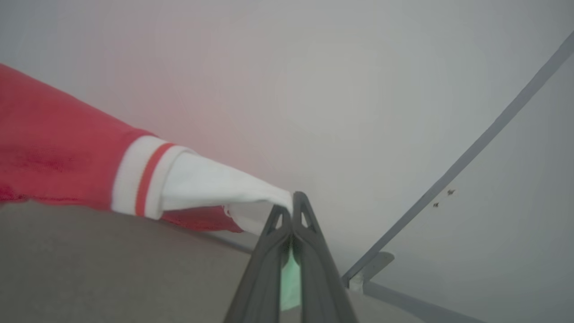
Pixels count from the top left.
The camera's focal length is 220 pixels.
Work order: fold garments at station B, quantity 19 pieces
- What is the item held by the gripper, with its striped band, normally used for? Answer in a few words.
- Wearing as clothing
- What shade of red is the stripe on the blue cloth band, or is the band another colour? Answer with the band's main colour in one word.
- White
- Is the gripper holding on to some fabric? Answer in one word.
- Yes
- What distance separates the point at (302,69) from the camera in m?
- I'd estimate 0.273 metres.
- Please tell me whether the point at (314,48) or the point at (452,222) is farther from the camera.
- the point at (452,222)
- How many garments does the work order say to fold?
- The work order says to fold 19 pieces.
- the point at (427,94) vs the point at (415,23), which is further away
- My answer is the point at (427,94).
